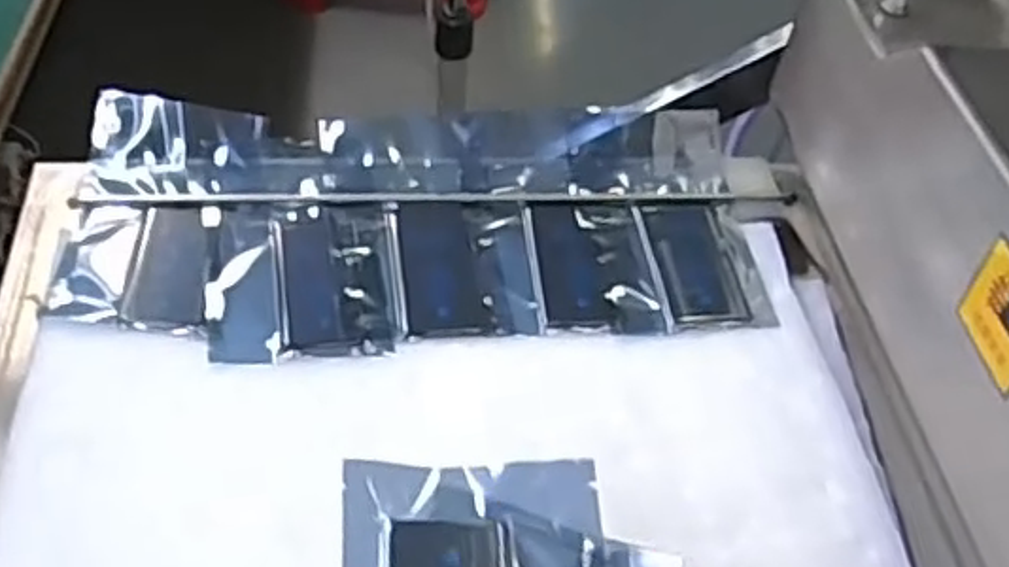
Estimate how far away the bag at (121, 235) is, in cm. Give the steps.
Opposite edges: (183, 101), (127, 323)
Real size ~ 12.7 cm
Size in the image = sqrt((183 - 127)**2 + (323 - 101)**2) = 229 px
Focal length ~ 1080 px
Depth = focal length * real size / size in the image = 1080 * 12.7 / 229 = 59.9 cm
